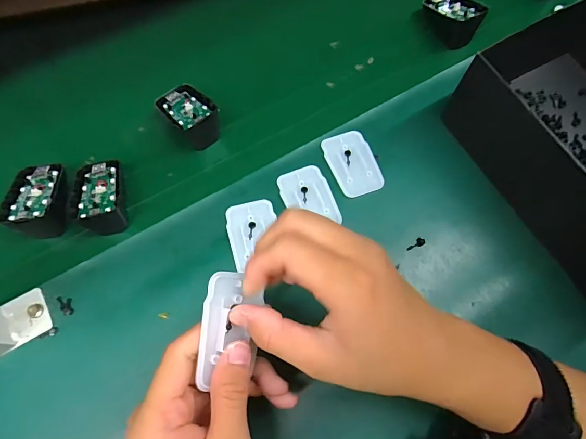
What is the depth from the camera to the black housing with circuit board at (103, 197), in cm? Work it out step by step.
Opposite edges: (104, 161), (104, 235)
Physical size parallel to the image plane ≈ 6.9 cm
Size in the image = 235 - 161 = 74 px
Focal length ≈ 380 px
Distance = focal length × physical size / size in the image = 380 × 6.9 / 74 = 35.4 cm
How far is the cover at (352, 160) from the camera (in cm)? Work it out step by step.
Opposite edges: (337, 135), (367, 193)
Physical size parallel to the image plane ≈ 6.5 cm
Size in the image = √((367 - 337)² + (193 - 135)²) = 65 px
Distance = focal length × physical size / size in the image = 380 × 6.5 / 65 = 38.0 cm
